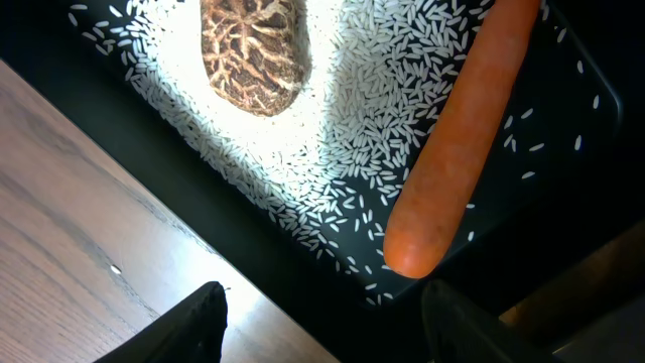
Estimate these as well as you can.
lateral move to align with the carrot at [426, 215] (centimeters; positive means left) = -4.5
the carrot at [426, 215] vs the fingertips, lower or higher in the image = higher
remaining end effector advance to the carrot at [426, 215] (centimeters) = 5.2
